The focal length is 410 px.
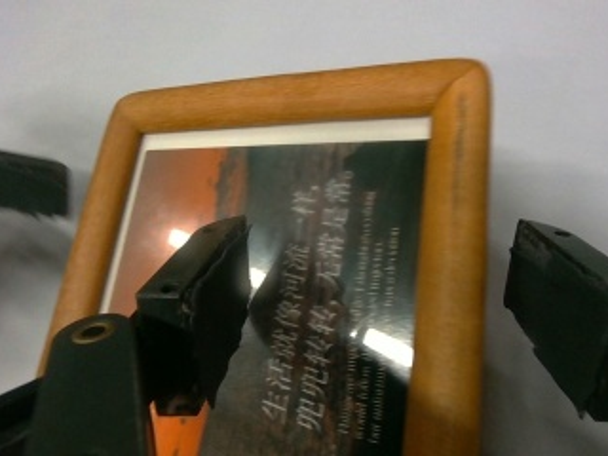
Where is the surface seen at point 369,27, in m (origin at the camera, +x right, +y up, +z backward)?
(0.035, 0.106, -0.215)

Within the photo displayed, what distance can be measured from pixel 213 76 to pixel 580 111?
0.611 feet

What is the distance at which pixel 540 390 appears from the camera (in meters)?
0.111

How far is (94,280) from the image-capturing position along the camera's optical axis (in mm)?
120

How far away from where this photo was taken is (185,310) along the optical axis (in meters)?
0.065

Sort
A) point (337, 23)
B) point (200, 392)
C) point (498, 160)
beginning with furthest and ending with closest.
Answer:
point (337, 23) > point (498, 160) > point (200, 392)

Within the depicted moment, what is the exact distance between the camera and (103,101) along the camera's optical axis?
10.54 inches

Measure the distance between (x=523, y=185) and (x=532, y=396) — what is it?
7.2cm

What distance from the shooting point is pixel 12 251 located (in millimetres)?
232

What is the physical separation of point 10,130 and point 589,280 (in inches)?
13.32

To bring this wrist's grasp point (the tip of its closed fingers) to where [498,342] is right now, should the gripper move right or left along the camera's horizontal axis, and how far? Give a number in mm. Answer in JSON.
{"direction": "right", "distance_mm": 41}

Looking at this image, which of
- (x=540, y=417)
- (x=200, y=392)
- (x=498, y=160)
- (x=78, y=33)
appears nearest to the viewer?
(x=200, y=392)

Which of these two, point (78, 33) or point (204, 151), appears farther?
point (78, 33)

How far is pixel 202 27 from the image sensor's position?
0.273 metres

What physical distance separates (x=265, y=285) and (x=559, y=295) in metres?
0.062

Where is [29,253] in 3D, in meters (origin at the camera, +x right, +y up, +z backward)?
(-0.142, -0.013, -0.226)

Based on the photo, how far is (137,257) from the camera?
12.0 centimetres

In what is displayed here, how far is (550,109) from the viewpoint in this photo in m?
0.153

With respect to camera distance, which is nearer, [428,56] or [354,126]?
[354,126]

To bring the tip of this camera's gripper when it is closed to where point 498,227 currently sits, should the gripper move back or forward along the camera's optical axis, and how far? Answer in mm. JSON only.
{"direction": "forward", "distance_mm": 27}

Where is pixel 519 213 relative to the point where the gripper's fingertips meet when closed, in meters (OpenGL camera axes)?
(0.057, 0.011, -0.026)

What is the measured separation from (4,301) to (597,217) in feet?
0.861

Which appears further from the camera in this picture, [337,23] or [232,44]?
[232,44]

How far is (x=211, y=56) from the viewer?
9.95 inches

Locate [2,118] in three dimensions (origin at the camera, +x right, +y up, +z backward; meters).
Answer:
(-0.206, 0.075, -0.300)

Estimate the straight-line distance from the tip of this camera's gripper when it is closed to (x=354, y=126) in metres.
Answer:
0.035

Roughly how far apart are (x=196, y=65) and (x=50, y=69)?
13.7cm
